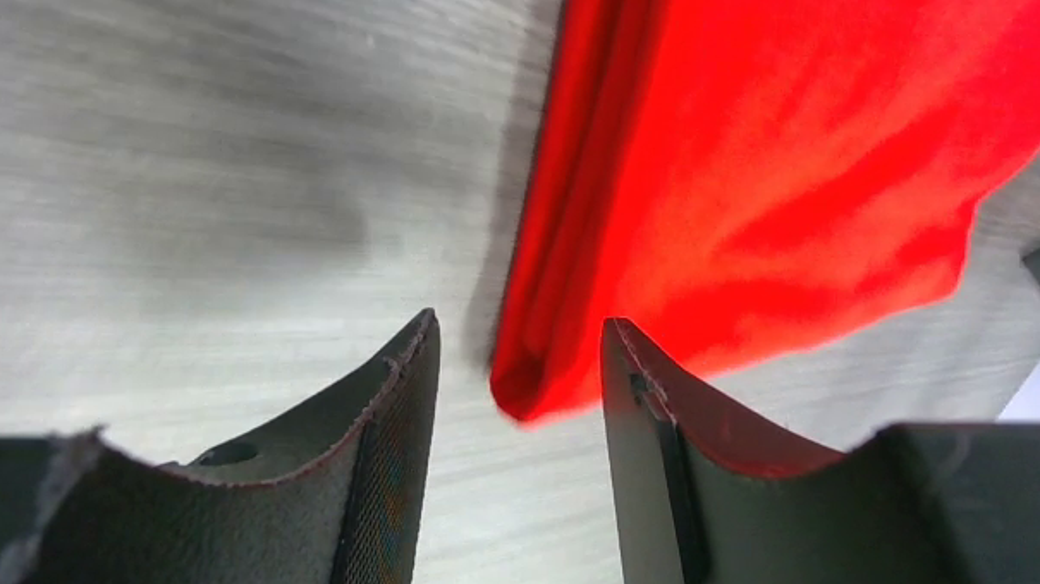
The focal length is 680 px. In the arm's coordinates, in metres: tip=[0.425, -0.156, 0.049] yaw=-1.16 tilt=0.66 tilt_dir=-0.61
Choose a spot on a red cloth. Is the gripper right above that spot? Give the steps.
Red cloth: at (825, 30)
Going straight down, the gripper lands at: (452, 257)
Offset right in the picture ≈ 0.099 m
Offset up in the picture ≈ 0.050 m
Picture right, in the arm's axes = (cos(yaw), sin(yaw)) = (cos(-1.16), sin(-1.16)) = (0.399, -0.917)
Picture up, in the arm's axes = (-sin(yaw), cos(yaw)) = (0.917, 0.399)
Move = offset right * picture right + offset up * picture up = 0.099 * (0.399, -0.917) + 0.050 * (0.917, 0.399) = (0.085, -0.071) m
Goal = tip + move = (0.425, -0.156) + (0.085, -0.071) = (0.510, -0.227) m
Distance to move = sqrt(0.085^2 + (-0.071)^2) = 0.111 m
Lined up (within 0.02 m)? 0.111 >= 0.02, so no
